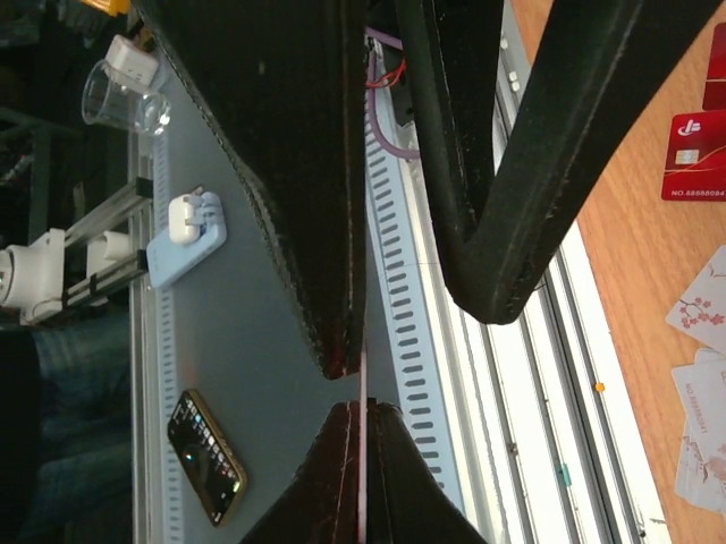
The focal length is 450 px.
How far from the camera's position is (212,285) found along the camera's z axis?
0.545 m

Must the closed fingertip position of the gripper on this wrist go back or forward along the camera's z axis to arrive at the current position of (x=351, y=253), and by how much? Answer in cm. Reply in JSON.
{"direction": "back", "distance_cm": 4.3}

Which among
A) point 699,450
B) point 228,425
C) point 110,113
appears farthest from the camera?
point 110,113

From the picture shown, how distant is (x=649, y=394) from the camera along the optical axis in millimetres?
263

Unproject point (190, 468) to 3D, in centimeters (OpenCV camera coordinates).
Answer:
(-19.3, 22.8, 50.4)

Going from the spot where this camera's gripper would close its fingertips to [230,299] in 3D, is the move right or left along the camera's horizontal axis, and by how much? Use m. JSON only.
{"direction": "left", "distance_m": 0.150}

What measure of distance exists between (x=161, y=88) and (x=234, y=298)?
0.394 m

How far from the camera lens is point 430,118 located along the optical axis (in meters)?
0.082

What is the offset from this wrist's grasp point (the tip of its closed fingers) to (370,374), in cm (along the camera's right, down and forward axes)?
(0.9, 5.7, 28.8)

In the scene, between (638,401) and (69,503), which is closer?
(638,401)

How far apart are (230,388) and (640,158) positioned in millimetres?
438

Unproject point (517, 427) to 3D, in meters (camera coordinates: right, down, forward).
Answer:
(0.109, 0.110, 0.307)

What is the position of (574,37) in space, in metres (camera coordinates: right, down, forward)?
(0.024, -0.026, 0.050)

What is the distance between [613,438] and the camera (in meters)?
0.272

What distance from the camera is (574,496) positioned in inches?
11.07

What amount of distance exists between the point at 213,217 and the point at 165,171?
181 millimetres

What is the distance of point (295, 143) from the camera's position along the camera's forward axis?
4.0 centimetres

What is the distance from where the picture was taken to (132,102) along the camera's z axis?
661 mm

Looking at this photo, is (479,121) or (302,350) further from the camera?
(302,350)

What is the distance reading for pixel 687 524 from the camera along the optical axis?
9.67 inches

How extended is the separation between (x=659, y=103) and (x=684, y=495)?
0.766 ft

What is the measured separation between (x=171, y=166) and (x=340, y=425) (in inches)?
25.32

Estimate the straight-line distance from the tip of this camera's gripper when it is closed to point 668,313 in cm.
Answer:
24.6

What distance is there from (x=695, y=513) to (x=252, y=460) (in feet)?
1.218

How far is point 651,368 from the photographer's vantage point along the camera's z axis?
0.866 ft

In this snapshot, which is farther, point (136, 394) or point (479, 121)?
point (136, 394)

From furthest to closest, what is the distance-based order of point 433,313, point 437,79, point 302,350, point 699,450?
point 302,350, point 433,313, point 699,450, point 437,79
